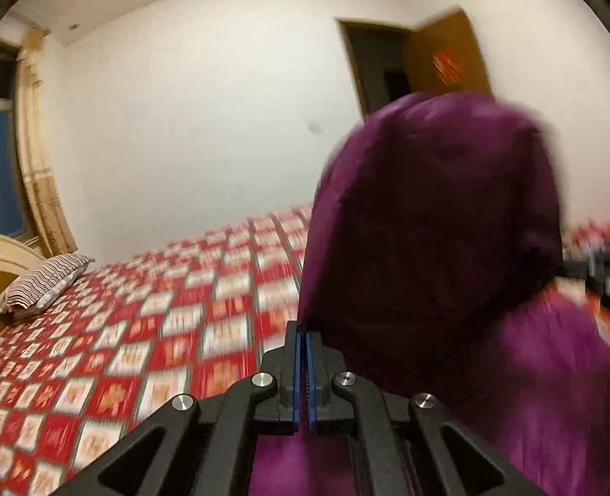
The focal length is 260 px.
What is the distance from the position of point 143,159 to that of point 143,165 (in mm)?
46

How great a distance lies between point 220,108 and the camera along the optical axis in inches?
65.06

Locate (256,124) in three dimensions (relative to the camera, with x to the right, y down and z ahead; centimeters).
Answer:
(-35.9, -93.5, 176.1)

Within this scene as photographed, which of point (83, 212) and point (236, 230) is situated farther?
point (83, 212)

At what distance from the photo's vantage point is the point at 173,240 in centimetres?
178.5

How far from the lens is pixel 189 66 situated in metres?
1.48

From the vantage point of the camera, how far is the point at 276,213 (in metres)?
1.15

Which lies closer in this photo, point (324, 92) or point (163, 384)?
point (163, 384)

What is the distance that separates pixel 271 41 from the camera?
1.58 meters

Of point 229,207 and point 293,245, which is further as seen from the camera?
point 229,207

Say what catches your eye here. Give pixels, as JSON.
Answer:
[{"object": "hood", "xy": [434, 240]}, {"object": "striped pillow", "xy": [41, 282]}]

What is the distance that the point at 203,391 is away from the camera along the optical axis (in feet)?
0.86

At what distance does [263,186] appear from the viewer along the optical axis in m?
1.89

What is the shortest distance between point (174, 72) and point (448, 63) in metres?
2.29

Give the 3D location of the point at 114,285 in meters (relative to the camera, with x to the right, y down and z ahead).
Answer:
(-0.657, 0.120, 0.708)

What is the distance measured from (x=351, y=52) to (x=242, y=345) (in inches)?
93.41

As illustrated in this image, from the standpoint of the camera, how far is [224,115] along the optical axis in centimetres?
167.8

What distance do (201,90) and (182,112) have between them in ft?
0.72
